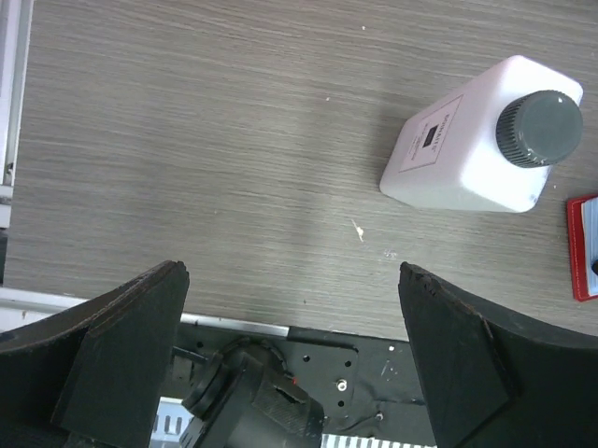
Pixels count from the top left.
1. How far off is the point at (31,213) from whoever took this picture in centimeters?
33.2
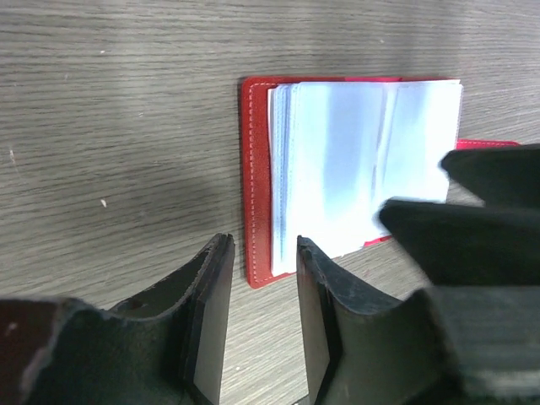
2. How far off is the point at (350,299) from whoever took this picture in centimeters?
7.7
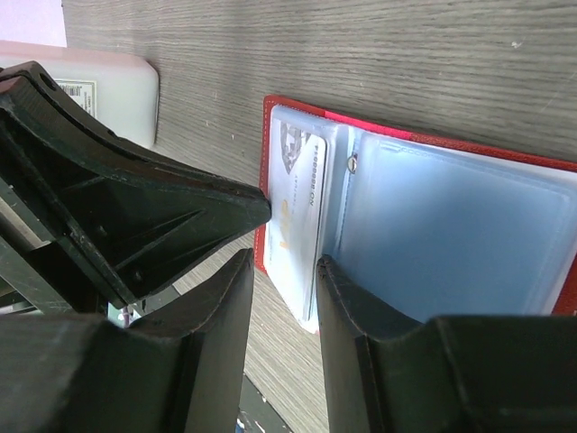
3. How far off is the point at (478,241) from whoever took this picture in centimeters?
10.5
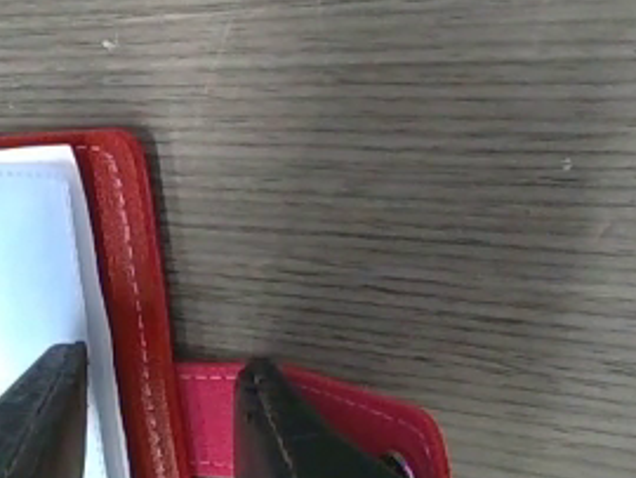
4. How far off is the point at (279,250) from whoever took this picture in centimeters?
14.3
